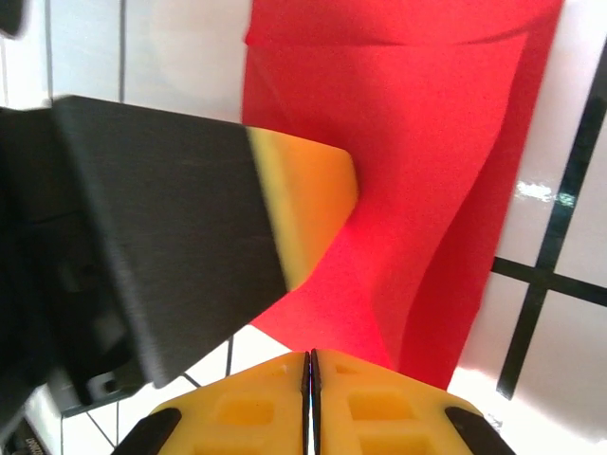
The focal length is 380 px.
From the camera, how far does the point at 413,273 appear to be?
0.105 metres

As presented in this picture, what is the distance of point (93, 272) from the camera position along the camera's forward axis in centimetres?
7.6

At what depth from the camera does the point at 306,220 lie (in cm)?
8.4

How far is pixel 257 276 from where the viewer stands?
7.8cm

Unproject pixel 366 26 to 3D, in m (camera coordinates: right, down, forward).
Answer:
(0.018, -0.058, 0.105)

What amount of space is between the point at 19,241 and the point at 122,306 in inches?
0.91

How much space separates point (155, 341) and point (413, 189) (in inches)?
2.89

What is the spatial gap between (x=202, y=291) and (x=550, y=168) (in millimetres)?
79

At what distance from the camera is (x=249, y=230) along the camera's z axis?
7.6cm

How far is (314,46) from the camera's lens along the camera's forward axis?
0.116 m

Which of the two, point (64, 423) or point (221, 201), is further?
point (64, 423)

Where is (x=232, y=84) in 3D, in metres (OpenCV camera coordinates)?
(-0.027, -0.055, 0.141)

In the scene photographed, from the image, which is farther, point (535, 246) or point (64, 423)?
point (64, 423)

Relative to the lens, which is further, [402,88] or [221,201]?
[402,88]

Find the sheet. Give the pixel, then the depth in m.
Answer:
(426, 171), 0.099 m

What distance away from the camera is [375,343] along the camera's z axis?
11.5 cm

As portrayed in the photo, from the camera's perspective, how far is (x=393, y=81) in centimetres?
10.2

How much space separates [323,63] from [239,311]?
0.264 ft
